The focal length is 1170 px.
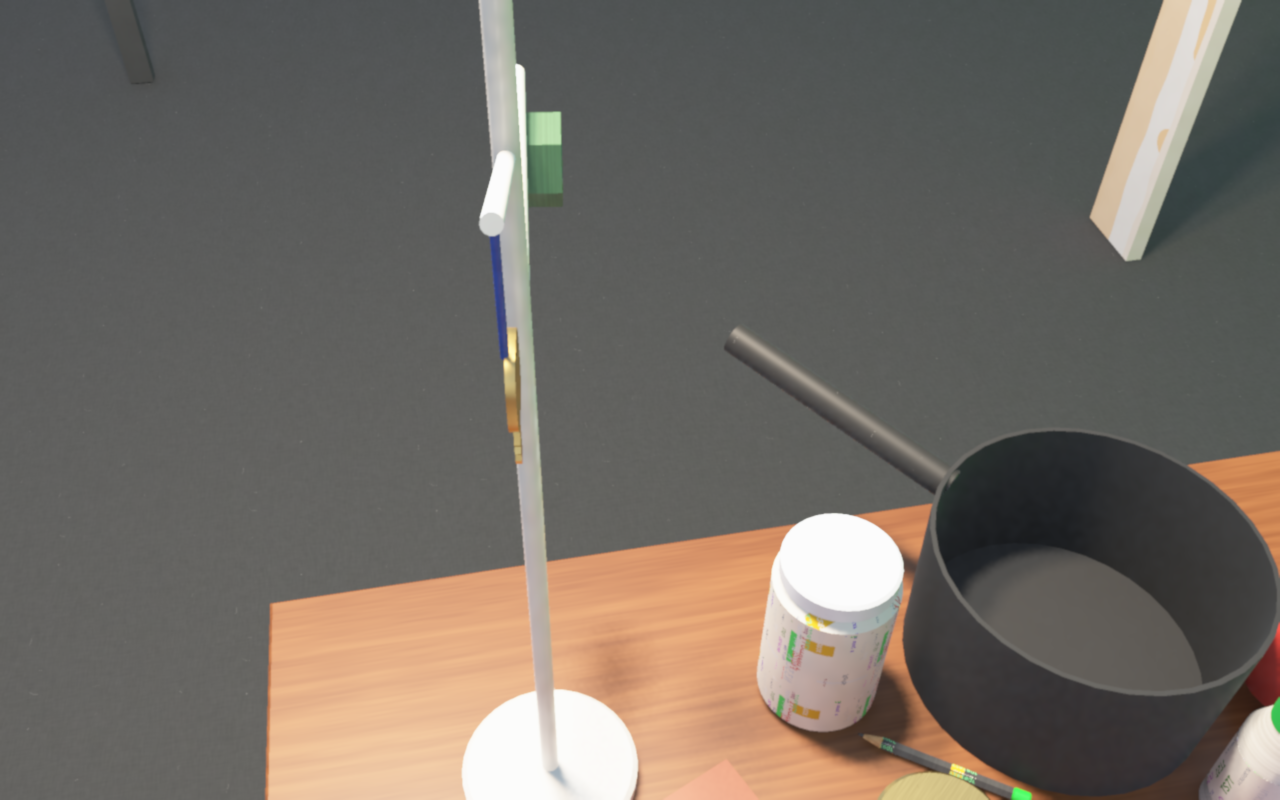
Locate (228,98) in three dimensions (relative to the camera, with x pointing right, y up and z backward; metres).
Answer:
(-0.935, 0.685, -2.662)

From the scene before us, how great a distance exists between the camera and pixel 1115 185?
7.454 feet

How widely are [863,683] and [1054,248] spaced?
180.7 centimetres

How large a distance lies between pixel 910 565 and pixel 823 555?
18.3 centimetres

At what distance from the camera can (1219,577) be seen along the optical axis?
739mm

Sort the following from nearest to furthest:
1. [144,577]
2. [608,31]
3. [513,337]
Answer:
[513,337] → [144,577] → [608,31]

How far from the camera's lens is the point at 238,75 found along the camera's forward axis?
2738 millimetres

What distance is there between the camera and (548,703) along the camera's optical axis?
2.104ft

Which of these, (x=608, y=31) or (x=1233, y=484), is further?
(x=608, y=31)

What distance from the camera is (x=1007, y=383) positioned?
2.02m

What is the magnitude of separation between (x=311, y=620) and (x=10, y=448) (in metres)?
1.34

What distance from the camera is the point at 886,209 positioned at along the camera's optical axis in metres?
2.39

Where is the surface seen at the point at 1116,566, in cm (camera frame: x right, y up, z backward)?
(33.2, -11.6, -81.7)

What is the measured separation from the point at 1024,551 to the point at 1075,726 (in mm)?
197

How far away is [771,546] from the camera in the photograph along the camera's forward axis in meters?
0.83

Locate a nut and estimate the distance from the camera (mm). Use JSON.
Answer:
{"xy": [544, 159], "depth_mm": 530}

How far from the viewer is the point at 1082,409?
6.477ft

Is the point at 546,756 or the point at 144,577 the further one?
the point at 144,577

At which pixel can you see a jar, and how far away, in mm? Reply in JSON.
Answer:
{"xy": [829, 621], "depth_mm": 652}
